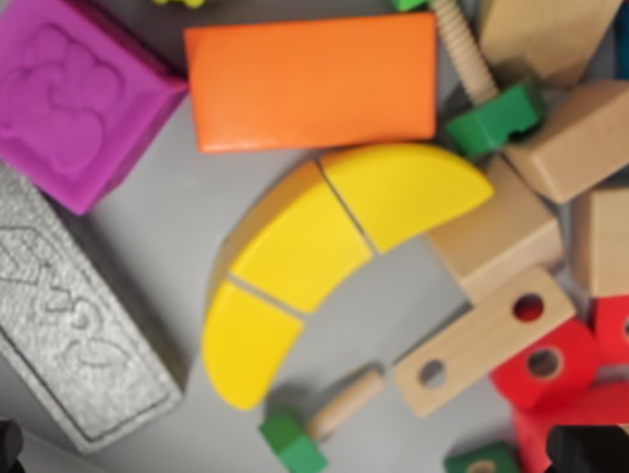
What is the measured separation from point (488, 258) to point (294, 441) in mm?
110

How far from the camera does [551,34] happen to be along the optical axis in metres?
0.243

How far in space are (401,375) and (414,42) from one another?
5.57 inches

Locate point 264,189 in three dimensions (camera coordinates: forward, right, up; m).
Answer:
(0.277, -0.021, 0.020)

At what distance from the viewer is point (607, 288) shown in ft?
0.885

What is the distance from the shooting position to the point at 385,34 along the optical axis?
0.796 feet

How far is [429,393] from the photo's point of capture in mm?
285

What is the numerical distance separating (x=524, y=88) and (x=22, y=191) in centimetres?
18.8

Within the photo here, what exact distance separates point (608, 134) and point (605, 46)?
2.06 inches

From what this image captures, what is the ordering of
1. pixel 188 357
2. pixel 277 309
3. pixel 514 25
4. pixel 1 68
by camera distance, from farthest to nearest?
pixel 188 357, pixel 277 309, pixel 514 25, pixel 1 68

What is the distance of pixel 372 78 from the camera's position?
0.247 meters

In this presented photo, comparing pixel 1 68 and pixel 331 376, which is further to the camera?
pixel 331 376

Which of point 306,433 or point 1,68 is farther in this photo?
point 306,433

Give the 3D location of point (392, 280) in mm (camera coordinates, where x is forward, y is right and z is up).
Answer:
(288, 35, -19)

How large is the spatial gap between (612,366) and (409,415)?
3.75 inches

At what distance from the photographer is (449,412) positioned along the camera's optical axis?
12.01 inches

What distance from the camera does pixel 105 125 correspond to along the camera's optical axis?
22.0 cm

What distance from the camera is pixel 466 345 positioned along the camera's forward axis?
0.282 metres

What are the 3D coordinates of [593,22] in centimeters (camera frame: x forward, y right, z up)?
(23.8, 9.9, 7.6)

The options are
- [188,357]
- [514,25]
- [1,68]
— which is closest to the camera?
[1,68]

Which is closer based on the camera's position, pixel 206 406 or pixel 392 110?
pixel 392 110

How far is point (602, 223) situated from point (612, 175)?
2.4 cm

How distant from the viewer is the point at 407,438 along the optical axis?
0.308m
